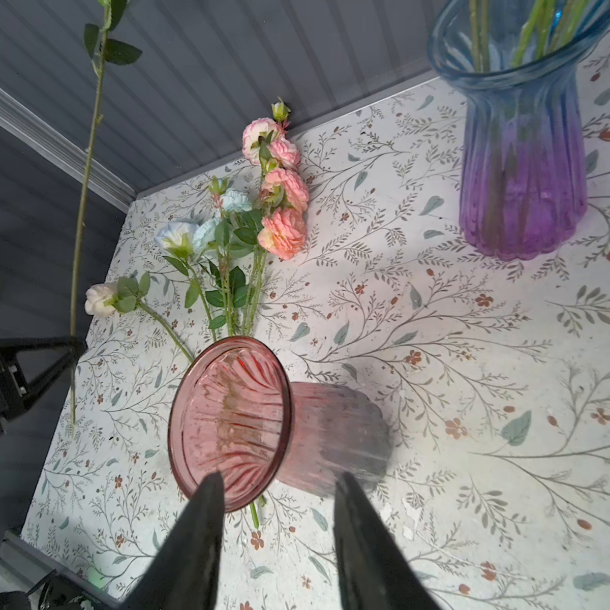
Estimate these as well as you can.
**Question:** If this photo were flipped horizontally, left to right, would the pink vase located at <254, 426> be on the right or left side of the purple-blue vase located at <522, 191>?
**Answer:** right

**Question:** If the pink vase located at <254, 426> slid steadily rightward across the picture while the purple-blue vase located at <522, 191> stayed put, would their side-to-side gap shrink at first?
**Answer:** yes

